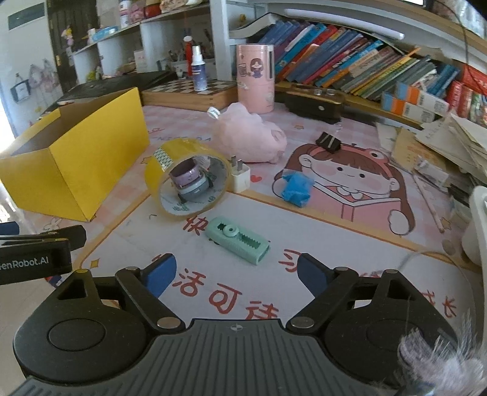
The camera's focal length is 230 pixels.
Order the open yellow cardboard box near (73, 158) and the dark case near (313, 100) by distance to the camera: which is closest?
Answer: the open yellow cardboard box
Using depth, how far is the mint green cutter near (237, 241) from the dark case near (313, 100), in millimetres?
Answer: approx. 375 mm
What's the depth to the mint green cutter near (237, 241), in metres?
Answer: approx. 0.213 m
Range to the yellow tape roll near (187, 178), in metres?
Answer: approx. 0.251 m
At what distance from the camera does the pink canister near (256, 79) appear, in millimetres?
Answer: approx. 429 mm
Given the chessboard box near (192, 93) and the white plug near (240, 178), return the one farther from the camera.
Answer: the chessboard box
